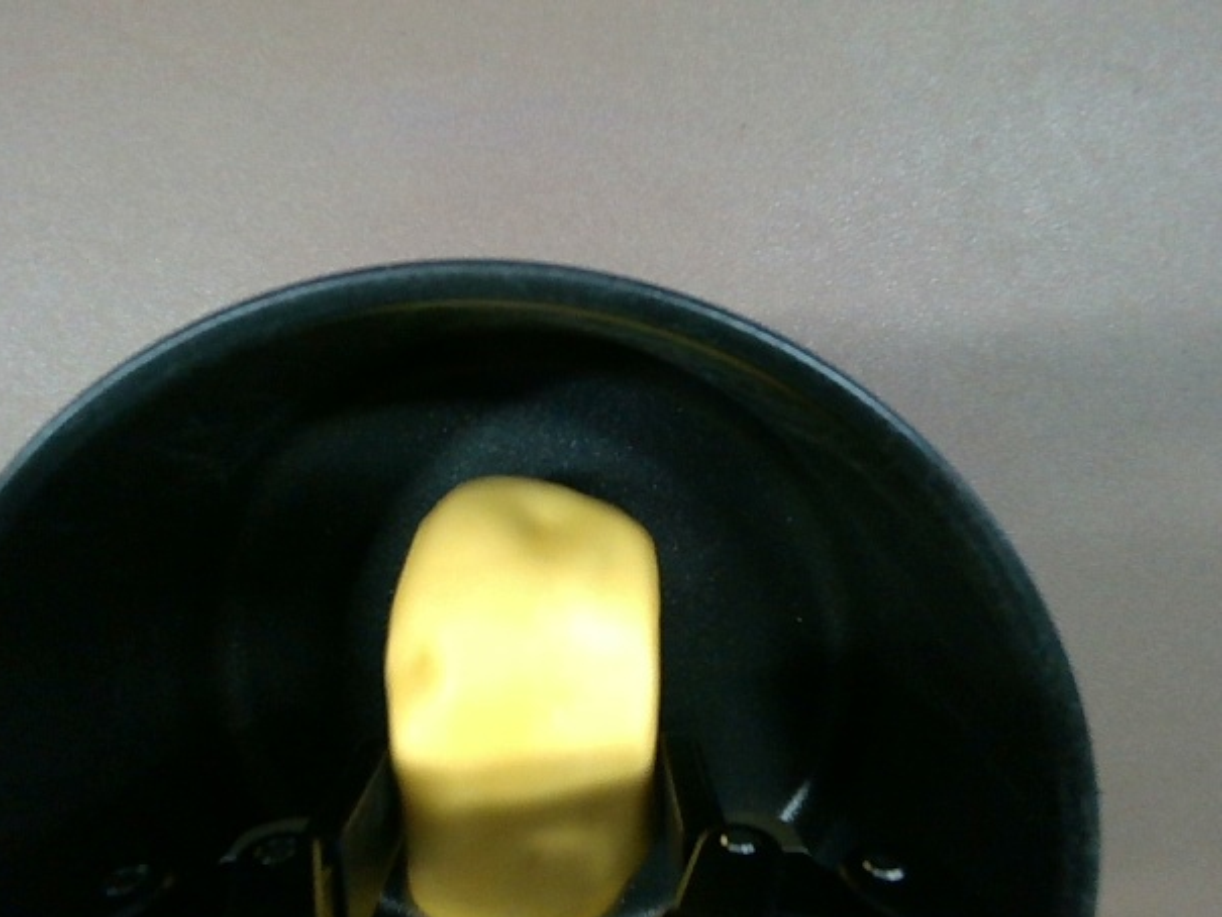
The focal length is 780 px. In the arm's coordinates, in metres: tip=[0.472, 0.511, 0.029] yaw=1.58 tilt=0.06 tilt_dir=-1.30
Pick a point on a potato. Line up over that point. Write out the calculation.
Potato: at (524, 707)
Spot straight below the gripper: (528, 772)
Offset right in the picture ~ 0.003 m
Offset up in the picture ~ 0.026 m
Picture right, in the arm's axes = (cos(yaw), sin(yaw)) = (cos(1.58), sin(1.58)) = (-0.009, 1.000)
Picture up, in the arm's axes = (-sin(yaw), cos(yaw)) = (-1.000, -0.009)
Move = offset right * picture right + offset up * picture up = 0.003 * (-0.009, 1.000) + 0.026 * (-1.000, -0.009) = (-0.026, 0.003) m
New position = tip + move = (0.472, 0.511) + (-0.026, 0.003) = (0.446, 0.514) m
Distance to move = sqrt((-0.026)**2 + 0.003**2) = 0.026 m
Lined up before moving (within 0.02 m)? 0.026 >= 0.02, so no
